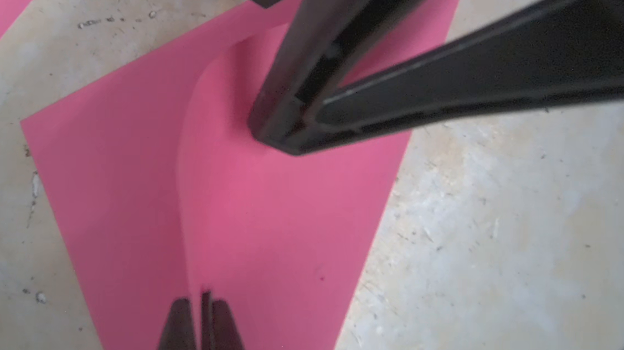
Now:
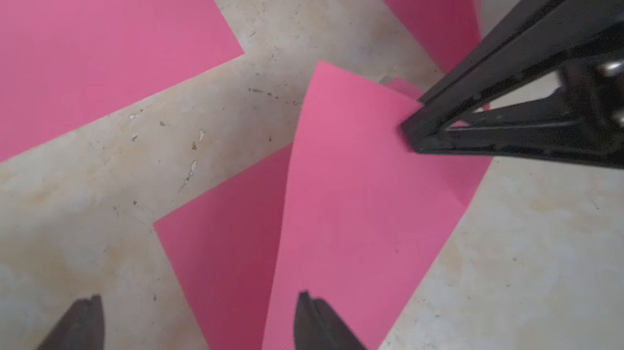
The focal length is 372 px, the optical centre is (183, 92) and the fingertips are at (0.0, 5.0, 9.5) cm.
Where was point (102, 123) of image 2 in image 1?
out of view
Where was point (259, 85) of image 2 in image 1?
[92, 11]
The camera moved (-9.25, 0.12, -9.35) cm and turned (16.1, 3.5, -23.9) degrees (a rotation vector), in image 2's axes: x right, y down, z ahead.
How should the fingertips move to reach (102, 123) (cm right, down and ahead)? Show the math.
In image 1: out of view, so can't triangulate
Depth: about 23.7 cm
Right of the camera: about -5.2 cm
Down from the camera: about 1.8 cm
Offset = (right, down, depth) - fingertips = (-5.2, 1.8, 23.7) - (0.0, 5.0, 9.5) = (-5.2, -3.2, 14.2) cm
Would closing now pinch that exact spot? no
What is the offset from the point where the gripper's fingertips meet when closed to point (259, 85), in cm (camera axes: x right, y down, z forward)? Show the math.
In image 1: (92, 11)
Lens distortion: small
Without the rotation = (92, 11) rotated by (-16.1, -3.5, 23.9) degrees = (90, 80)
Shift in x = 90 - 259 = -169 px
Pixels from centre = 90 - 183 = -93 px
Depth = (focal length * move right - pixels from centre * move ahead) / shift = (372 * (-9.25) - (-93) * (-9.35)) / (-169) = (-3441 - 869.55) / (-169) = -4310.55 / (-169) = 25.5 cm
Right of the camera = (x - centre x) * depth / focal length = (259 - 183) * 25.5 / 372 = 5.2 cm
Down from the camera = (y - centre y) * depth / focal length = (85 - 92) * 25.5 / 372 = -0.5 cm
Offset = (right, down, depth) - fingertips = (5.2, -0.5, 25.5) - (0.0, 5.0, 9.5) = (5.2, -5.5, 16.0) cm
Would closing now pinch that exact spot? no
